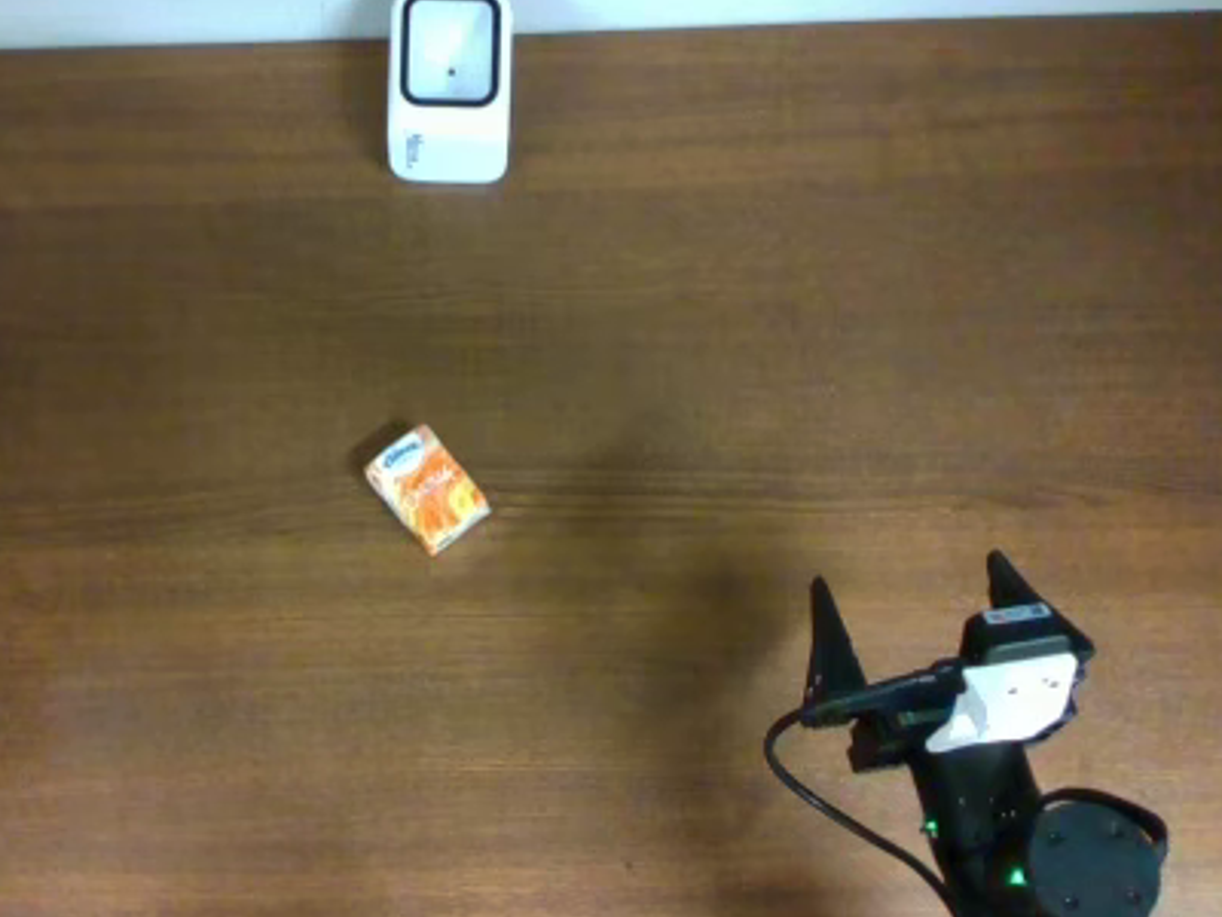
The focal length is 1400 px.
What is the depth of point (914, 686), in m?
0.703
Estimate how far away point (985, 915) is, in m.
0.666
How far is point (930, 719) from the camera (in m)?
0.696
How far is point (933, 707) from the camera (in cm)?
69.8
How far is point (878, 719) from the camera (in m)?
0.699
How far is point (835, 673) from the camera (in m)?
0.709
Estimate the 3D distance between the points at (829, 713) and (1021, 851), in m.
0.128
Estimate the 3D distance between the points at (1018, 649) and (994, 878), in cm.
16.6
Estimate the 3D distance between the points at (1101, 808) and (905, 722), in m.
0.106
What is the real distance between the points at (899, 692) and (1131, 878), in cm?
14.0
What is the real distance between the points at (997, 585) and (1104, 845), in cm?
19.3
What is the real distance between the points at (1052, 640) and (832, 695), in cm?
11.9
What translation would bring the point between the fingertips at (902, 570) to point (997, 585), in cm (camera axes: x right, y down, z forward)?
5.1, 0.8, -0.2
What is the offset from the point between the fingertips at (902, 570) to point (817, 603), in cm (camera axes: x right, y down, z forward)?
-4.9, 1.8, -0.7
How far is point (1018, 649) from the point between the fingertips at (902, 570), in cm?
7.5
